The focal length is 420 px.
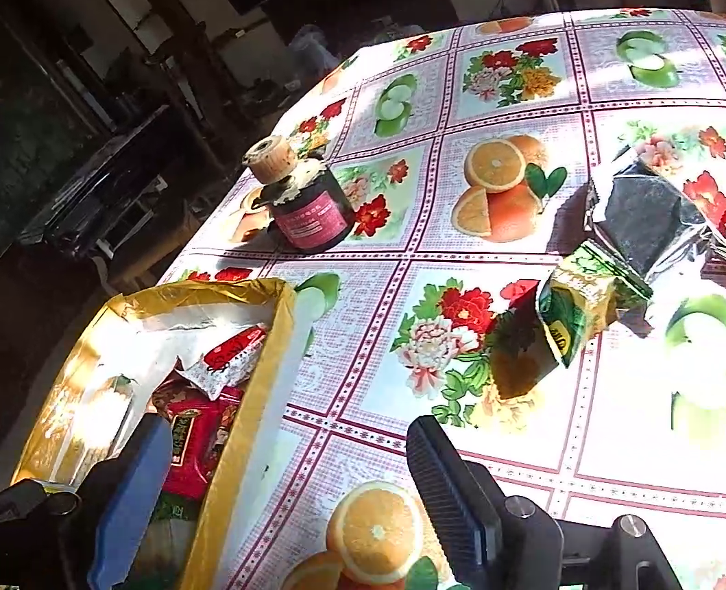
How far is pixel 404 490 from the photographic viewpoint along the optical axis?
176mm

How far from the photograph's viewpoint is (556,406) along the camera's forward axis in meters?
0.171

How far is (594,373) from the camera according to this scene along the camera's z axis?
172 millimetres

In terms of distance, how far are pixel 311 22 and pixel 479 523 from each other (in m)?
2.657

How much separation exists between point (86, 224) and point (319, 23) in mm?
1758

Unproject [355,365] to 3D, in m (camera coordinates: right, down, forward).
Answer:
(-0.004, 0.040, 0.238)

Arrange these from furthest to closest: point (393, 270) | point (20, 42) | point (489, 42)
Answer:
point (20, 42) → point (489, 42) → point (393, 270)

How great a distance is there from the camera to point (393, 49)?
1.434ft

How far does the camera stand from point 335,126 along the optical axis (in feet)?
1.448

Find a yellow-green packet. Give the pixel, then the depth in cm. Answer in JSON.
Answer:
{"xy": [578, 309], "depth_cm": 16.7}

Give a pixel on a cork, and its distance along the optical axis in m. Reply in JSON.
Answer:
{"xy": [271, 160], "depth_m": 0.270}

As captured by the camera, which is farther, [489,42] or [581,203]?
[489,42]

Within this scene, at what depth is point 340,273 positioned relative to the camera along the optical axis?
0.976 ft

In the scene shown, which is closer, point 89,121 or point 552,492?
point 552,492

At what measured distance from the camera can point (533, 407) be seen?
0.578ft

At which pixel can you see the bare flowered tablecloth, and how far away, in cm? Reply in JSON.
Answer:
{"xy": [500, 385], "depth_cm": 19.1}

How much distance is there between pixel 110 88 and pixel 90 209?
214.2 cm

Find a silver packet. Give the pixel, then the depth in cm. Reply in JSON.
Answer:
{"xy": [644, 215], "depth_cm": 18.4}

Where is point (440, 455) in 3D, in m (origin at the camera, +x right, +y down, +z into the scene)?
(0.019, 0.037, 0.093)

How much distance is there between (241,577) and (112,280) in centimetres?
145.3

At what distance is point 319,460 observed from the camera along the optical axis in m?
0.204
